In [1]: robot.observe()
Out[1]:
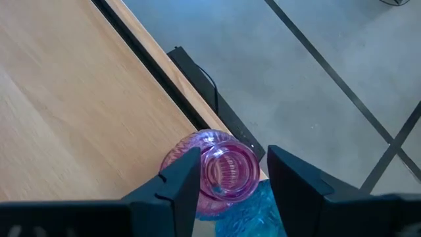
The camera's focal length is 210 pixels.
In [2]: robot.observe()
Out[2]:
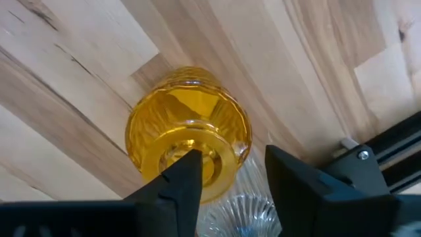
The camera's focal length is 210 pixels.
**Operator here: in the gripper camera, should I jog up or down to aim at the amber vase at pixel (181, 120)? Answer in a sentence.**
In the wrist camera image, pointing straight at the amber vase at pixel (181, 120) requires the gripper to move up.

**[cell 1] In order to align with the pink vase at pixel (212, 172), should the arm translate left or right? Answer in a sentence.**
To grasp the pink vase at pixel (212, 172), the jaws have to slide left.

